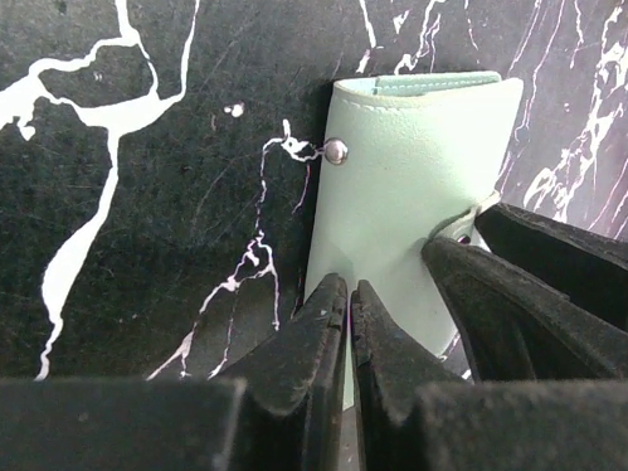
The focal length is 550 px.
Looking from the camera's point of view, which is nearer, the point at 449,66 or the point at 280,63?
the point at 280,63

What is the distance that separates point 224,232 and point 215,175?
15 millimetres

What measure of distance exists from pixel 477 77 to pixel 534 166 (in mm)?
75

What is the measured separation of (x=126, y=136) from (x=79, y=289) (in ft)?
0.109

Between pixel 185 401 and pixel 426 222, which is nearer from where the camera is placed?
pixel 185 401

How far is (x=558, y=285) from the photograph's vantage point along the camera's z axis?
15.9 centimetres

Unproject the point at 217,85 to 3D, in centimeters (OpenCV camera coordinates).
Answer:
(-2.0, -3.1, 11.4)

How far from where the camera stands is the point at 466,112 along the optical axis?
0.500 ft

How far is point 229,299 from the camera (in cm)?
14.3

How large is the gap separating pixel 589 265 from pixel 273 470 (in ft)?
0.414

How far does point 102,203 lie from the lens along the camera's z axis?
0.361 ft

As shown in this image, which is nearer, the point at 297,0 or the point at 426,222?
the point at 297,0

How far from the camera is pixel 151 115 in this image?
10.8cm

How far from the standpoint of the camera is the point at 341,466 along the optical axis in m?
0.223

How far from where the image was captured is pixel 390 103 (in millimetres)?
130

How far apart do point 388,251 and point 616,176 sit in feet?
0.672

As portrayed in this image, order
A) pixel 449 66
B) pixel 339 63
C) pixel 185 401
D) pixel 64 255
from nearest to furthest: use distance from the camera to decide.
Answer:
pixel 185 401
pixel 64 255
pixel 339 63
pixel 449 66

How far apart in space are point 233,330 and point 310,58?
0.073 meters

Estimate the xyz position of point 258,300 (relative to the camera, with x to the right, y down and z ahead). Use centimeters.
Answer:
(-1.5, 1.8, 15.0)

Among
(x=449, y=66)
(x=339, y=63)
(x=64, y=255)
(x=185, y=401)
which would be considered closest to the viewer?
(x=185, y=401)

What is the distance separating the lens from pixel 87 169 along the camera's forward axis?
0.345 feet

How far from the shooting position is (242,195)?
0.131m

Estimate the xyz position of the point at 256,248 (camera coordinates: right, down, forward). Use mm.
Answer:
(-15, 3, 141)
